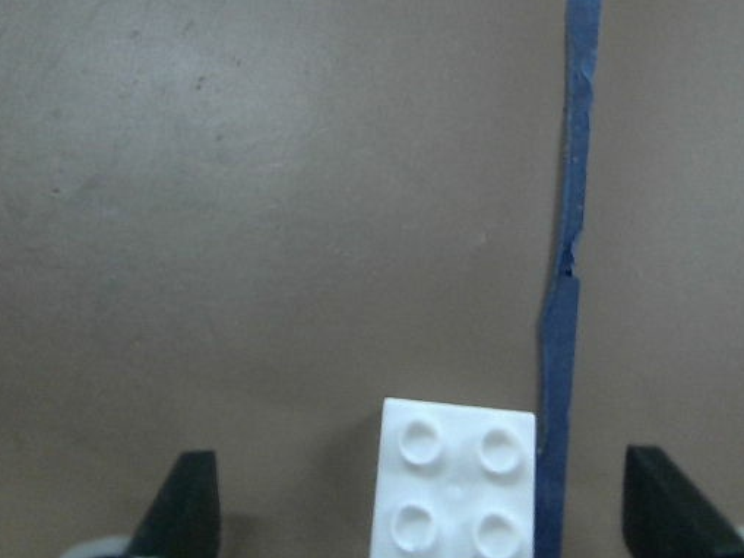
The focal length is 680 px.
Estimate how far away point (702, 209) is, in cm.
17.8
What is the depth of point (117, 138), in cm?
18.3
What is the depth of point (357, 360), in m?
0.163
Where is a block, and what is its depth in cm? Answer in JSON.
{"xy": [456, 469], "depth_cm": 13.5}
